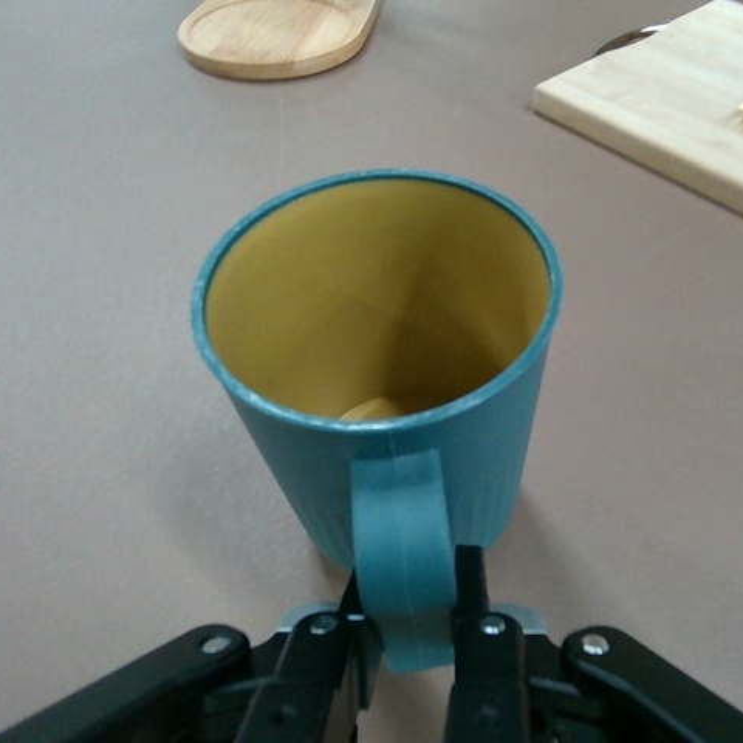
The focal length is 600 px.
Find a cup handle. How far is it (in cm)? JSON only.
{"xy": [404, 551], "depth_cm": 11.3}
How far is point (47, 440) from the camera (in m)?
0.23
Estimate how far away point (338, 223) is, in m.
0.16
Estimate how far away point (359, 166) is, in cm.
35.2
